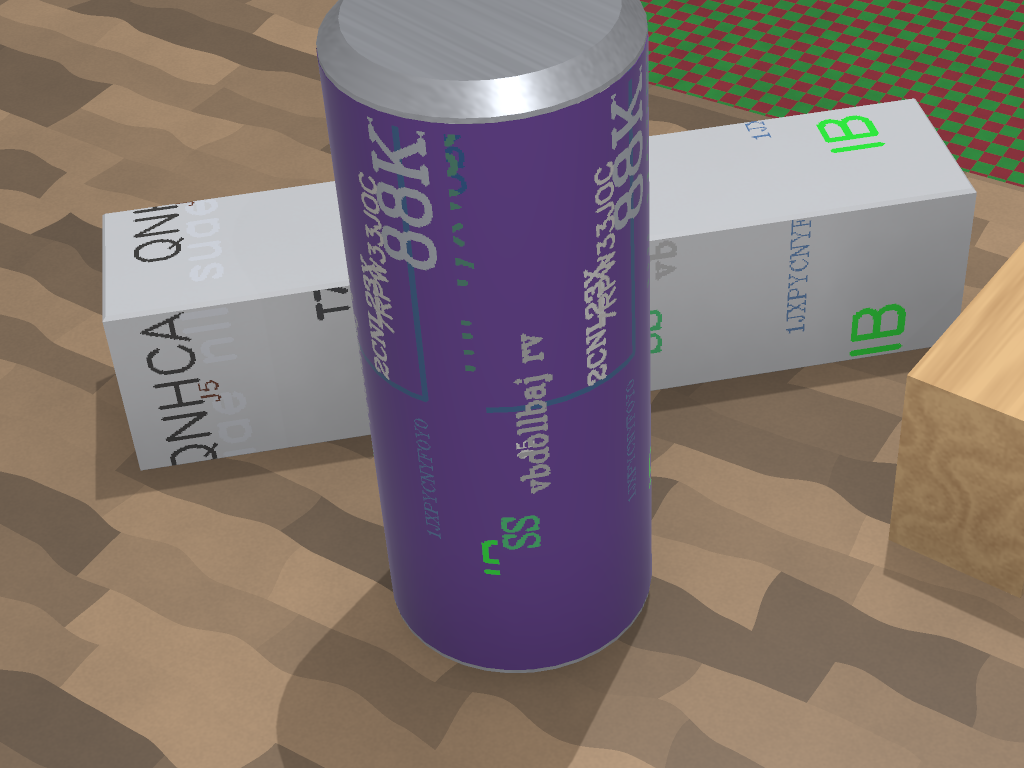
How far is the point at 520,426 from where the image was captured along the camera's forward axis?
1.021ft

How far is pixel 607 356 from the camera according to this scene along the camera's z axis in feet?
1.018

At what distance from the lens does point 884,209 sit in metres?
0.397

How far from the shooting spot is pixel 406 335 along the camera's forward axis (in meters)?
0.304

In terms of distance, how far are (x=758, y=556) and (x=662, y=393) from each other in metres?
0.055

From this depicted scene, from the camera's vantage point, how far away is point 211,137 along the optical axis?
0.513 metres

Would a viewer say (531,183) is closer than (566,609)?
Yes

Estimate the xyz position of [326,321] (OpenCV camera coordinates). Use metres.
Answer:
(-0.040, -0.013, 0.390)

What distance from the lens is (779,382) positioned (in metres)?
0.420

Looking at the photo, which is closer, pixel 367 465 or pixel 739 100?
pixel 367 465

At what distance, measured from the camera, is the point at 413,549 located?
342 mm

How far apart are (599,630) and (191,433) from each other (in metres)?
0.108

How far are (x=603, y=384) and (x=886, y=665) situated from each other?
89 millimetres

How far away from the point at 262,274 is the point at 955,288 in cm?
15.7

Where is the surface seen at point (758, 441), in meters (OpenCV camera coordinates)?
(0.055, 0.013, 0.405)

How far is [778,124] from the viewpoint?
16.60 inches
